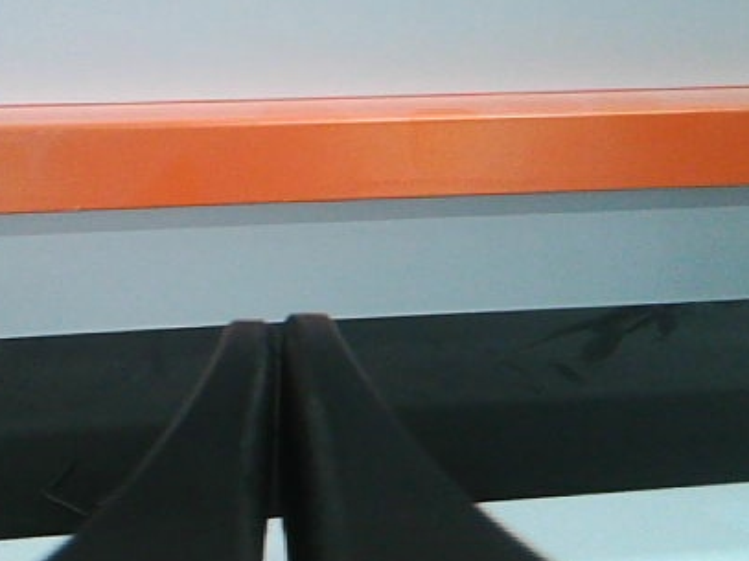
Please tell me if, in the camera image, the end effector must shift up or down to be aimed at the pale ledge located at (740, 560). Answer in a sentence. From the wrist cam's viewpoint, getting the tool on the pale ledge located at (740, 560) means going down.
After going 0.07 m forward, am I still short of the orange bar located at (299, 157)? Yes.
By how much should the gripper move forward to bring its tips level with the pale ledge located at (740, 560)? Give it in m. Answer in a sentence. Depth-wise, along the approach, the pale ledge located at (740, 560) lies in front of the fingers by 0.084 m.
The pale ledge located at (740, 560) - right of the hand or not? Yes.
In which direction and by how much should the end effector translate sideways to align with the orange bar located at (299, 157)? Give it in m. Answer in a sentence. The lateral shift required before the jaws line up with the orange bar located at (299, 157) is 0.007 m to the right.
